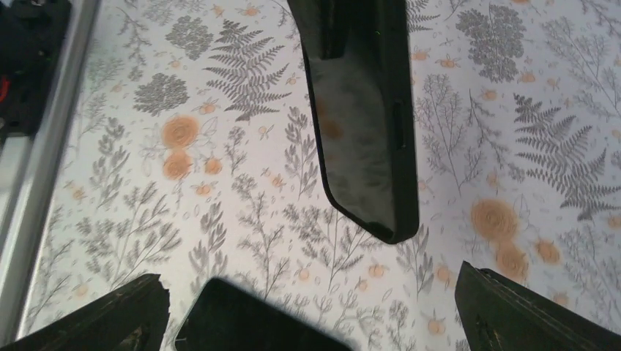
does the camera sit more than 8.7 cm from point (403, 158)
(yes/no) yes
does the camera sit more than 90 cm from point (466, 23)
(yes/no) no
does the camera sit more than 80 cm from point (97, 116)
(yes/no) no
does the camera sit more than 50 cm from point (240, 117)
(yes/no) no
